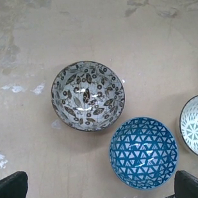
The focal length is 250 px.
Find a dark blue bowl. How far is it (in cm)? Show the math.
Location: (143, 152)
Endpoints: (143, 117), (143, 189)
Apparent span = 189 - 117 = 72 px
Actual span ~ 11.7 cm
Distance = focal length * actual span / apparent span = 250 * 11.7 / 72 = 40.6 cm
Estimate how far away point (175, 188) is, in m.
0.14
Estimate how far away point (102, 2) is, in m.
0.50
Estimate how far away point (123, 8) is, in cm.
50.8
